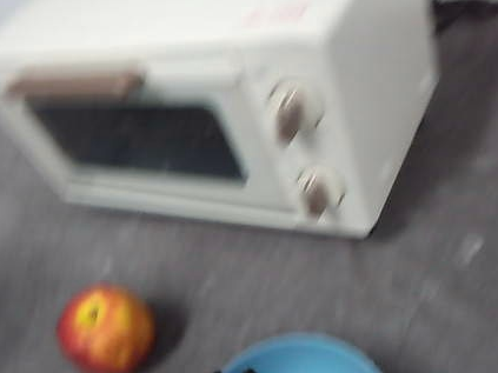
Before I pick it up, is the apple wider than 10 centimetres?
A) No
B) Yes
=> A
